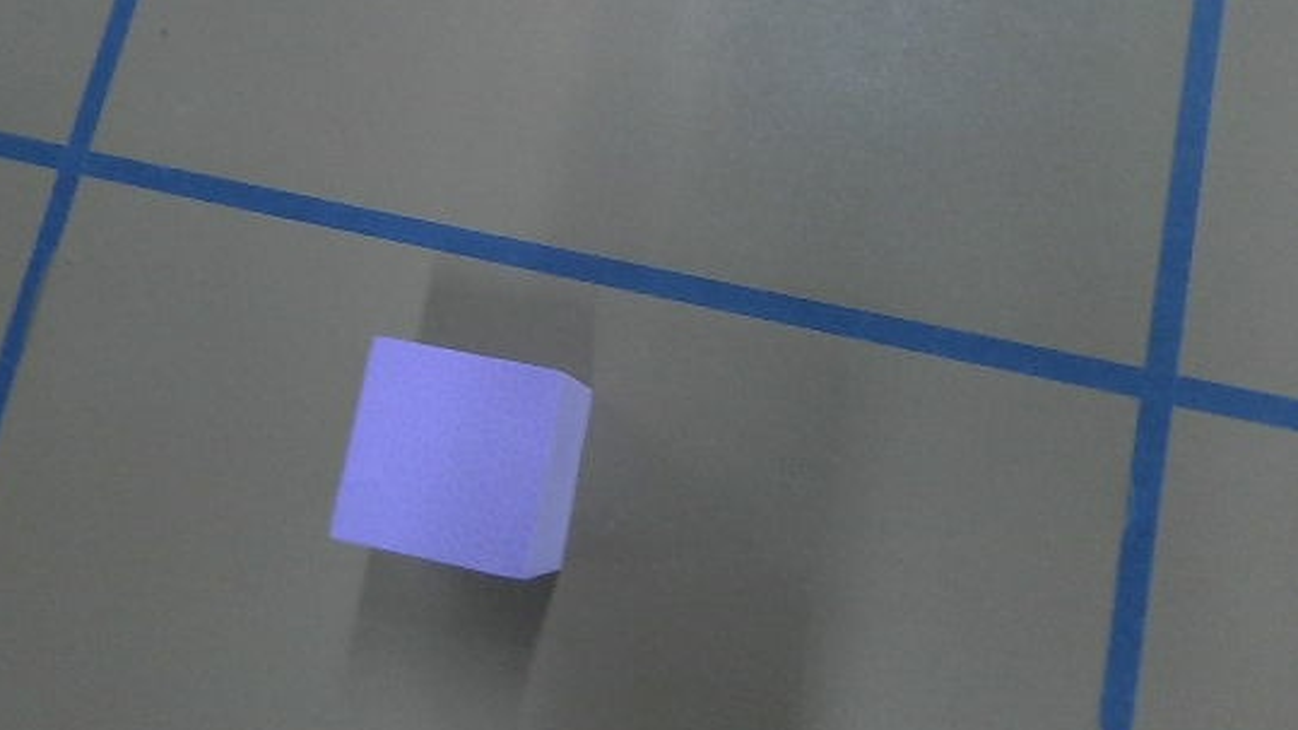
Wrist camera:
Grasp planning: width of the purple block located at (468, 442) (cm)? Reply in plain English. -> The width across the purple block located at (468, 442) works out to 7.3 cm.
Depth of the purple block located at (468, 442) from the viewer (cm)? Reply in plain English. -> The distance from the camera to the purple block located at (468, 442) is 33.0 cm.
